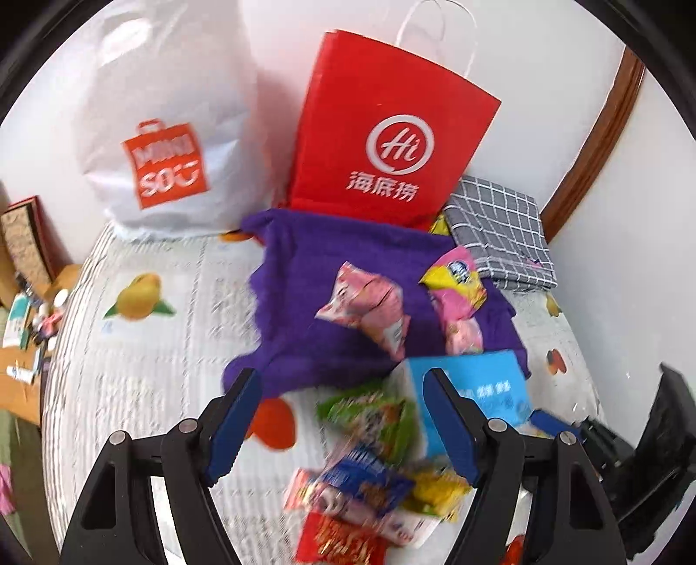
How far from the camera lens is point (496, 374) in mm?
233

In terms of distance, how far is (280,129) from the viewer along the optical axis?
34.1cm

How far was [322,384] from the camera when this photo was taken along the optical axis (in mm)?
239

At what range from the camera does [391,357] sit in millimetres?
243

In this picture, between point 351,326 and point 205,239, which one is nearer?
point 351,326

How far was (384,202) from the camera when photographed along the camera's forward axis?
1.150 feet

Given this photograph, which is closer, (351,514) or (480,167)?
(351,514)

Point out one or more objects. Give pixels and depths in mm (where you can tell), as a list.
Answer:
- green packet (370,417): 190 mm
- purple cloth (313,269): 323 mm
- fruit-print tablecloth (144,369): 194 mm
- red paper bag (392,130): 259 mm
- desk (21,395)
- white plastic bag (165,130): 172 mm

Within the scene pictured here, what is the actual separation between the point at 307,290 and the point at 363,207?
145 millimetres

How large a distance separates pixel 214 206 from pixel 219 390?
0.20m

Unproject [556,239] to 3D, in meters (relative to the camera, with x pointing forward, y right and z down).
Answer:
(0.585, 0.624, -0.183)

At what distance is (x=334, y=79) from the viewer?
0.20 meters

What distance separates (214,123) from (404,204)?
10.62 inches

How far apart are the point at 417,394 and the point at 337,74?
0.31 meters

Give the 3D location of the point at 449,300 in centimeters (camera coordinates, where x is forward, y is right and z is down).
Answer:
(31.6, 13.2, -0.2)

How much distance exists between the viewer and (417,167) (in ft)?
1.00

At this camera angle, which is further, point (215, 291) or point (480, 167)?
point (480, 167)

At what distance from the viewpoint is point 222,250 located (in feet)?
1.00
